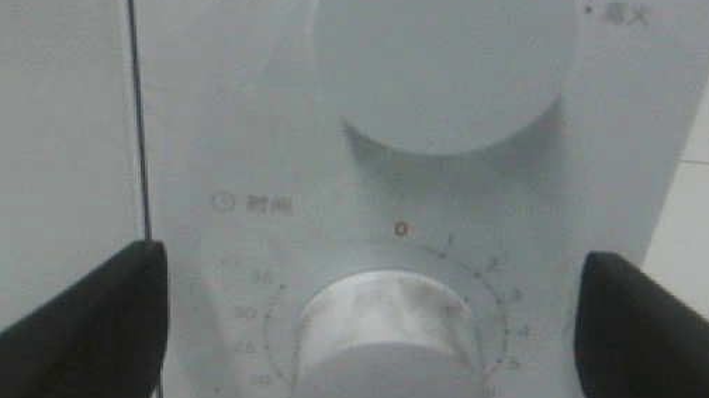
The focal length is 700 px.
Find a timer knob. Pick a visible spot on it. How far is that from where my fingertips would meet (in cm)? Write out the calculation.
Where the fingertips would meet: at (382, 294), depth ≈ 12.0 cm
Timer knob: at (388, 364), depth ≈ 12.3 cm
Ahead = object depth - fingertip depth = 12.3 - 12.0 = 0.3 cm
Right of the fingertips ≈ 0.1 cm
Down from the fingertips ≈ 1.3 cm
Distance = sqrt(ahead^2 + right^2 + down^2) = sqrt(0.3^2 + 0.1^2 + 1.3^2) = 1.3 cm
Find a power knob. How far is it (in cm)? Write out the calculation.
Position in the image: (445, 33)
Edges: (311, 14), (576, 14)
Apparent size = 576 - 311 = 265 px
Actual size ≈ 3.5 cm
Distance = focal length * actual size / apparent size = 700 * 3.5 / 265 = 9.2 cm
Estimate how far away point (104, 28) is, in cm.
11.0
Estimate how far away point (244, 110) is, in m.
0.117
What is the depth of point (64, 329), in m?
0.081
